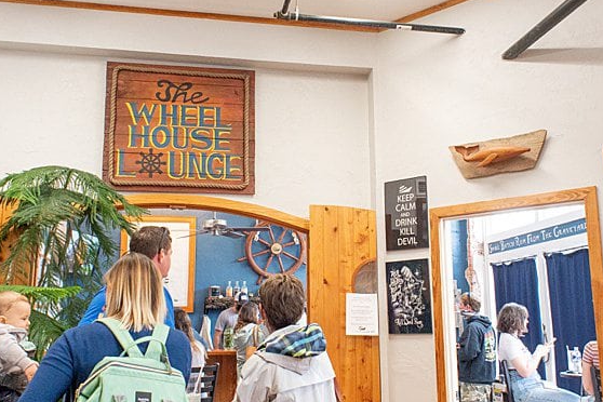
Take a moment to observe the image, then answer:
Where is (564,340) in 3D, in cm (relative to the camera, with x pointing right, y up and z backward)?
(341, -182, -820)

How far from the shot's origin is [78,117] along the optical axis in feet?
15.5

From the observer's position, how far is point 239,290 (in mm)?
8957

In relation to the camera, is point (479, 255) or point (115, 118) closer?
point (115, 118)

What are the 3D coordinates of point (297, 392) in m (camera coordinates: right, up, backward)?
(-0.02, -0.79, -2.58)

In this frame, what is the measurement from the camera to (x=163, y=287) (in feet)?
7.13

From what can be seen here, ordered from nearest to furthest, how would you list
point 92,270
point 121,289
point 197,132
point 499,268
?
point 121,289 < point 92,270 < point 197,132 < point 499,268

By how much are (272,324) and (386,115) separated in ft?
8.56

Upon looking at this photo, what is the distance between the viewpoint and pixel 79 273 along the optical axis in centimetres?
396

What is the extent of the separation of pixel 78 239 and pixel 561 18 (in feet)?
10.6

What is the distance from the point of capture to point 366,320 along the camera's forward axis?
4.59 m

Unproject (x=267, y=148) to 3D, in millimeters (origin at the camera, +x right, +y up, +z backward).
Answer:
(-270, 411, -4961)

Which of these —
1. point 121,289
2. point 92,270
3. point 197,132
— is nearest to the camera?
point 121,289

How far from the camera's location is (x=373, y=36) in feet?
16.7

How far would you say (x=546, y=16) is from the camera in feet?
13.0

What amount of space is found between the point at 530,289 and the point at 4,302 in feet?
24.4

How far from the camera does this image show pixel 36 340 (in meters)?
3.49

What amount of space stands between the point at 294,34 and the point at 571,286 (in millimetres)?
5283

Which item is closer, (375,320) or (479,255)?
(375,320)

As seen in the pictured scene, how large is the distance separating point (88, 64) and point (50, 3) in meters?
0.50

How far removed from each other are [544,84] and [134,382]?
3354 mm

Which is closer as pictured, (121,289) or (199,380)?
(121,289)

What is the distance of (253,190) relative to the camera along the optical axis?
4857 millimetres
